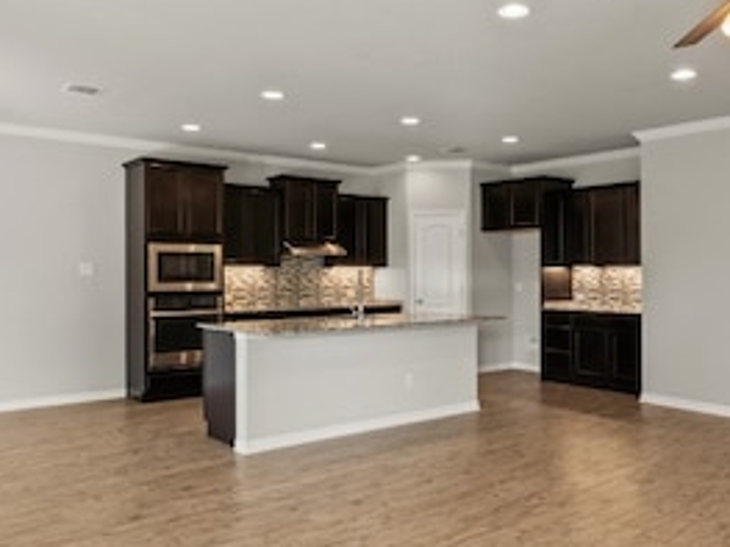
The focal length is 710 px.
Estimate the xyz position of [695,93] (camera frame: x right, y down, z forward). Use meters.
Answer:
(2.64, -1.43, 5.44)

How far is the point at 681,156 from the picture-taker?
6.73 metres

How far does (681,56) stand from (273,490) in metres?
3.84

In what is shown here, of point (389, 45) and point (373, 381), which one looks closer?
point (389, 45)

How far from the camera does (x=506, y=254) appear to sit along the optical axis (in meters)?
9.62

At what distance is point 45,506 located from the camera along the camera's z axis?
4.36 m

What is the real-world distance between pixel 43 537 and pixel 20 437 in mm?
2517

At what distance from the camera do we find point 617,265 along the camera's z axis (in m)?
8.07

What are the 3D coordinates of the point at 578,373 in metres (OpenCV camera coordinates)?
(2.57, 1.19, 8.22)

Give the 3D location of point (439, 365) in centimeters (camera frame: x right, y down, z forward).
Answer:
(74, 86, 662)

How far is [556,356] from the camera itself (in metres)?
8.54

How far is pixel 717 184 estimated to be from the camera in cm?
643

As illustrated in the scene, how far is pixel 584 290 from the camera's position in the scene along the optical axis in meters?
8.75

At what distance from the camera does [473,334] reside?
6837 millimetres

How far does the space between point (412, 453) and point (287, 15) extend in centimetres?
314

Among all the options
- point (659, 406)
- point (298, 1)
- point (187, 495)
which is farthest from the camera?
point (659, 406)

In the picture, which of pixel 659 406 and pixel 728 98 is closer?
pixel 728 98

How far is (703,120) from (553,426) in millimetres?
3170

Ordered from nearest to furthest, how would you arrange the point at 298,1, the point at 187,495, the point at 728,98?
1. the point at 298,1
2. the point at 187,495
3. the point at 728,98

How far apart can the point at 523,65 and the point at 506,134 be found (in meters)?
2.48

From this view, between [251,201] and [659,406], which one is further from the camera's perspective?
[251,201]

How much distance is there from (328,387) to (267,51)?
268 cm

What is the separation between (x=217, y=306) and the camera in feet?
26.3
